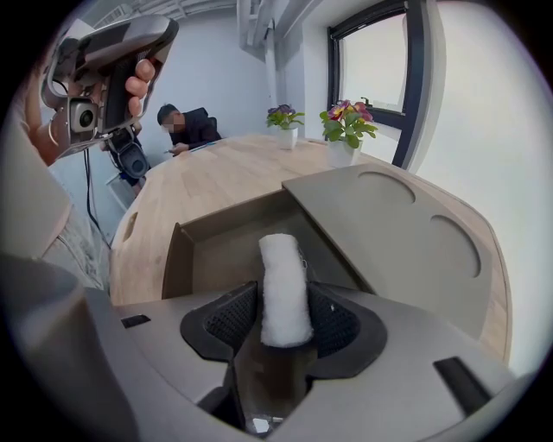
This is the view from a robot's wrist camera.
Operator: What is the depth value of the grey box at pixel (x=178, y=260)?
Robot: 4.2 in
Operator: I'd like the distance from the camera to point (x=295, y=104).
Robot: 46.8 in
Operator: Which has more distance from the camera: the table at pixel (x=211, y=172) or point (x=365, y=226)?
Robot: the table at pixel (x=211, y=172)
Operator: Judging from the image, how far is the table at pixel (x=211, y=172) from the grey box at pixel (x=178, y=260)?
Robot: 11.8 in
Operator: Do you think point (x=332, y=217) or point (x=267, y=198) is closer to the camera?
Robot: point (x=332, y=217)
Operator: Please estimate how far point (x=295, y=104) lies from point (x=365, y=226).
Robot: 66.9 in
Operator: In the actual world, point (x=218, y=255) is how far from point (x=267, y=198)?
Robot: 3.5 in
